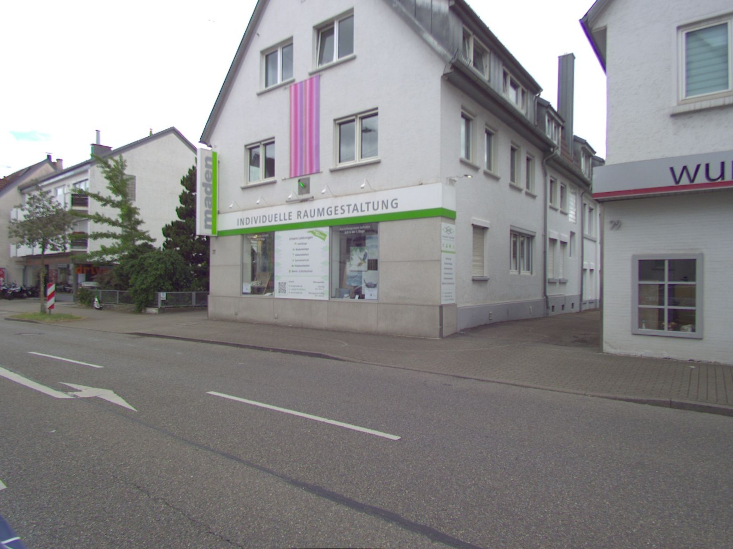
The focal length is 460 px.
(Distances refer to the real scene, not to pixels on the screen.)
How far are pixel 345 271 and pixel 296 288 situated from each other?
1635mm

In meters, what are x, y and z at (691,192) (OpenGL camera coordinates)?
(5.82, 1.44, -8.64)

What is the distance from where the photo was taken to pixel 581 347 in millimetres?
10071

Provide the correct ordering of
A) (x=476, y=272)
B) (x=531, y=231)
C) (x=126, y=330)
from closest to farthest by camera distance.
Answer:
(x=476, y=272) < (x=126, y=330) < (x=531, y=231)

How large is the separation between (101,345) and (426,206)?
882 centimetres

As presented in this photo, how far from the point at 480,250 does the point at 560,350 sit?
4769 millimetres

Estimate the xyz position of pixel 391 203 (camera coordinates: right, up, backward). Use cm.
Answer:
(65, 184, -1227)

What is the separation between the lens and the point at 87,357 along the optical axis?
354 inches

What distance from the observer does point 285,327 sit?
46.7ft

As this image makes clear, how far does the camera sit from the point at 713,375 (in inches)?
295

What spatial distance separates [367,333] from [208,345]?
423cm

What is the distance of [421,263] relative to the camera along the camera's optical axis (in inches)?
465

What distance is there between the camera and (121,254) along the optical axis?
86.9ft

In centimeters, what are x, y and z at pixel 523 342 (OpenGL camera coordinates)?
(360, -152, -1081)

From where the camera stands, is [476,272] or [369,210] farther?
[476,272]

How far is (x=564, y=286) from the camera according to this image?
837 inches

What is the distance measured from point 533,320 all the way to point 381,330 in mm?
6687

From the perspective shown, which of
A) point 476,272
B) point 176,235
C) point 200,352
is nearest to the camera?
point 200,352

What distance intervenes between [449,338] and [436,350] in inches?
59.4

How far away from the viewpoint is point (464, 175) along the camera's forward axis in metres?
11.5

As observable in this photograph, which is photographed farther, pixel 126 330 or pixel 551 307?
pixel 551 307

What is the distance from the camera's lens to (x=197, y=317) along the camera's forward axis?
18104 millimetres

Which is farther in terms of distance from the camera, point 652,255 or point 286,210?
point 286,210
